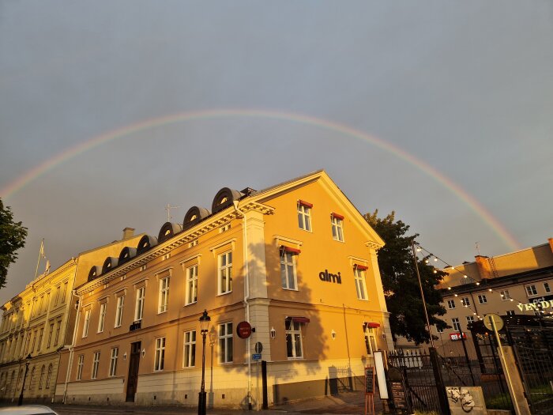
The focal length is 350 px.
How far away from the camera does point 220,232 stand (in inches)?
824

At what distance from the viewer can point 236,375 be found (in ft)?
55.7

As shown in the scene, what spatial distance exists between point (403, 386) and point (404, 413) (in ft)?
2.46

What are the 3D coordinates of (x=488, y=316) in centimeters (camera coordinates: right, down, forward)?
(602, 310, 995)

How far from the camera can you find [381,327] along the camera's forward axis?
2464 cm

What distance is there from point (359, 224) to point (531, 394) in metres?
17.5

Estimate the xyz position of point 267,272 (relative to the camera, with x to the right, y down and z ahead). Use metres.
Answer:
(-0.48, 3.45, 18.64)

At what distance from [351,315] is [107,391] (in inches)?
773

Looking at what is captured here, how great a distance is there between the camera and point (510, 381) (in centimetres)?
980

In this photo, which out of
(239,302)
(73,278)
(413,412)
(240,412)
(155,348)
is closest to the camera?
(413,412)

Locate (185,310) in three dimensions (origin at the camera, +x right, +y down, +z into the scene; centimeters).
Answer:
(-567, 639, 2178)

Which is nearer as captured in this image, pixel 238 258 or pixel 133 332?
pixel 238 258

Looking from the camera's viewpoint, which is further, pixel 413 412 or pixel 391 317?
pixel 391 317

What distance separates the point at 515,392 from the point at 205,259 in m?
16.2

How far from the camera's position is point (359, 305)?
77.8 ft

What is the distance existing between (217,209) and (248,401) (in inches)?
430

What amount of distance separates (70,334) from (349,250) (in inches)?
1148

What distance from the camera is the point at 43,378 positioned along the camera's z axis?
3731 centimetres

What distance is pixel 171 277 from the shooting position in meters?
23.9

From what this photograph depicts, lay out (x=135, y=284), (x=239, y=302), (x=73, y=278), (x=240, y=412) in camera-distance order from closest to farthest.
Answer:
(x=240, y=412), (x=239, y=302), (x=135, y=284), (x=73, y=278)

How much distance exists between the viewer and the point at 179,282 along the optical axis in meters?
23.0

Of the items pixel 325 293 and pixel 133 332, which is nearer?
pixel 325 293

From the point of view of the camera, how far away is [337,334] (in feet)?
68.5
